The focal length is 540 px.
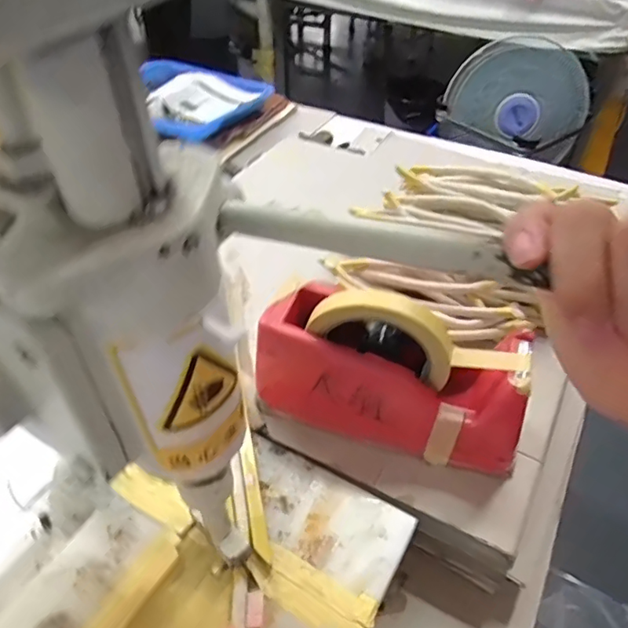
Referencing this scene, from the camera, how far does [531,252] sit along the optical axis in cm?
19.1

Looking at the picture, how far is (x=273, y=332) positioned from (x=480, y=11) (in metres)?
1.747

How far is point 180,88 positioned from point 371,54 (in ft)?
6.520

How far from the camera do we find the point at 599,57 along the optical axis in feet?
5.262

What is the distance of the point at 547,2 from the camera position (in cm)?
158.6

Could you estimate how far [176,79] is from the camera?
3.029 feet

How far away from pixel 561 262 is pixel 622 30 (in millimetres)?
1816

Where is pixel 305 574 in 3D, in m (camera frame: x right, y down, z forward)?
(-0.005, 0.170, 0.354)

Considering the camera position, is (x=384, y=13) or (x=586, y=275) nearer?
(x=586, y=275)

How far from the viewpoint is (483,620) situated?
0.387 m

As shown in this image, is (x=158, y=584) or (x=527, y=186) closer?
(x=158, y=584)

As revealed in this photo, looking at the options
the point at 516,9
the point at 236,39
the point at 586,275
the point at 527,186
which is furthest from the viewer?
the point at 236,39

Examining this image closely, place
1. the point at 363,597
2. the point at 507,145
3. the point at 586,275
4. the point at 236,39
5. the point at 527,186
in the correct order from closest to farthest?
the point at 586,275
the point at 363,597
the point at 527,186
the point at 507,145
the point at 236,39

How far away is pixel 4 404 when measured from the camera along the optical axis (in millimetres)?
197

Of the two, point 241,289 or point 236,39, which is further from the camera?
point 236,39

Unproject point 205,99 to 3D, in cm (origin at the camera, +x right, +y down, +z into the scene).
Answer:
(-18.2, -36.0, 90.5)

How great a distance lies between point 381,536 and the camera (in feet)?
1.212

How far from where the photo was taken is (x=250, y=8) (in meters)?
1.860

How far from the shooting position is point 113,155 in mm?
155

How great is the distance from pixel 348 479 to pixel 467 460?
3.46 inches

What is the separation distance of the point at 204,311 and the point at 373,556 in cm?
24.9

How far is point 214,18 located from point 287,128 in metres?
1.156

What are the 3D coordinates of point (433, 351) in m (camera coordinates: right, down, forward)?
(0.080, 0.025, 0.363)
